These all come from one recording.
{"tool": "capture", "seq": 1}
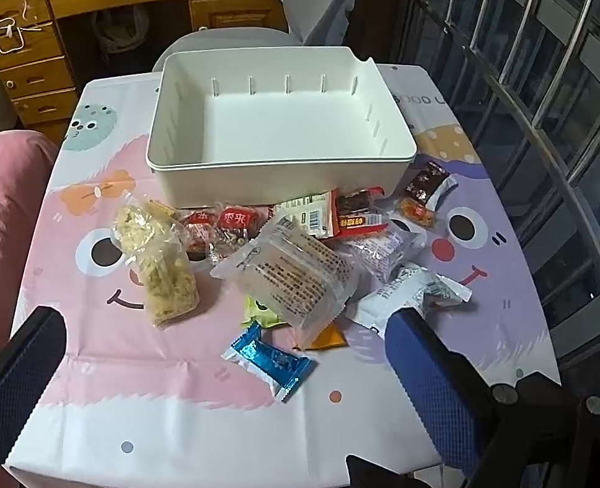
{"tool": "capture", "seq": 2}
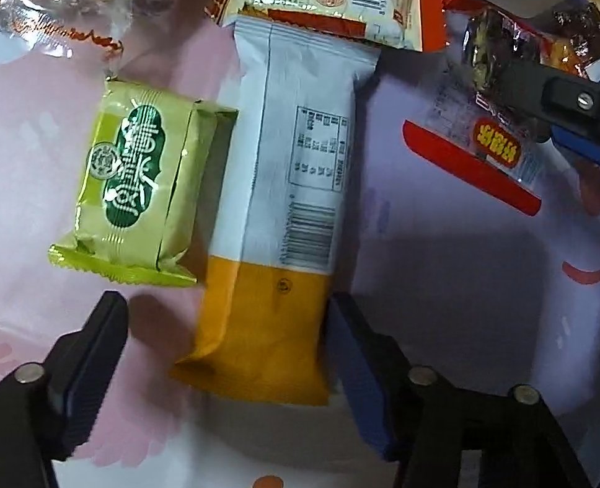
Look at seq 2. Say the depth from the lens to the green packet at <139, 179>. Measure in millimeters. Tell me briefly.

That's 103 millimeters.

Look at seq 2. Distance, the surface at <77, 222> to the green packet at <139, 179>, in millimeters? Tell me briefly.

Somewhere around 23 millimeters.

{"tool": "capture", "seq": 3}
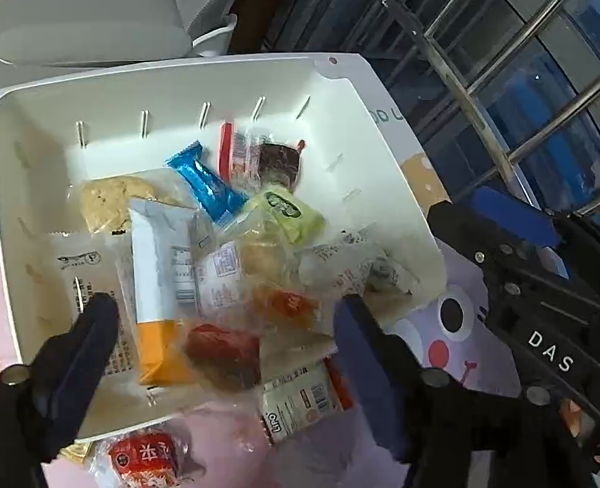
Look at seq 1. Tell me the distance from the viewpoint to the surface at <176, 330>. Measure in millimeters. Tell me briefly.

388 millimeters, roughly.

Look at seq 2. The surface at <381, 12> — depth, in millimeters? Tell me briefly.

Maybe 110 millimeters.

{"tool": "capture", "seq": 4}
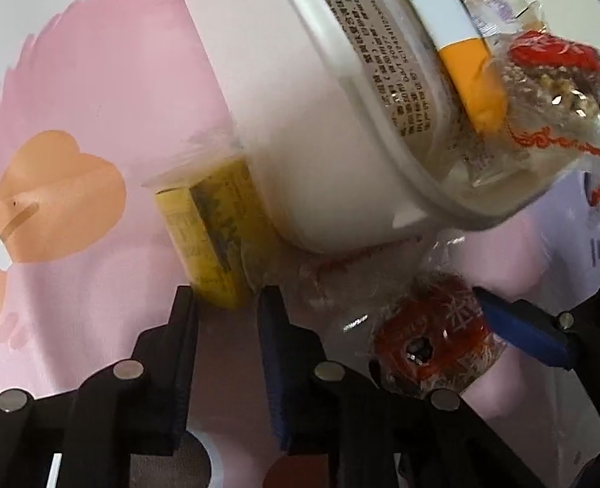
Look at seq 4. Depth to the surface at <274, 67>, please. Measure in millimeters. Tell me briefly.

It's roughly 92 millimeters from the lens.

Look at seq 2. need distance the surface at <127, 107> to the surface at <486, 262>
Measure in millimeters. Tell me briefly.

That's roughly 147 millimeters.

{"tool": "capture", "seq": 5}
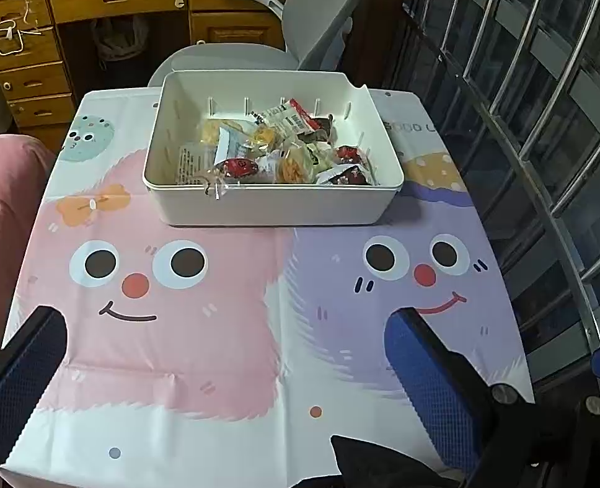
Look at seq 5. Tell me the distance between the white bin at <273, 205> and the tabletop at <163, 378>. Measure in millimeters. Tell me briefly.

I get 237 millimeters.

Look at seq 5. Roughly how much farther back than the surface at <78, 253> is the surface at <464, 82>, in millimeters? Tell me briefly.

257 millimeters.

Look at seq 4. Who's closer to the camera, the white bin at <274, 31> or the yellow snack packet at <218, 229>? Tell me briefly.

That's the white bin.

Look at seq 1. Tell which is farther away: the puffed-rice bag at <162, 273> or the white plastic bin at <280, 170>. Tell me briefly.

The farther one is the white plastic bin.

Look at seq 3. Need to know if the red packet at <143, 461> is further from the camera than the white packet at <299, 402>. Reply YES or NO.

NO

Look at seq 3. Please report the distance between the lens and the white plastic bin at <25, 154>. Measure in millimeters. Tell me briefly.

Depth: 255 millimeters.

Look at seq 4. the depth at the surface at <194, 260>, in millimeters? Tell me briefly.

Somewhere near 115 millimeters.

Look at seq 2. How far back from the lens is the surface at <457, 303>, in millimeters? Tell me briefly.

That's 145 millimeters.

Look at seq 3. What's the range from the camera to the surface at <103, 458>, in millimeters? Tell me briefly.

231 millimeters, roughly.

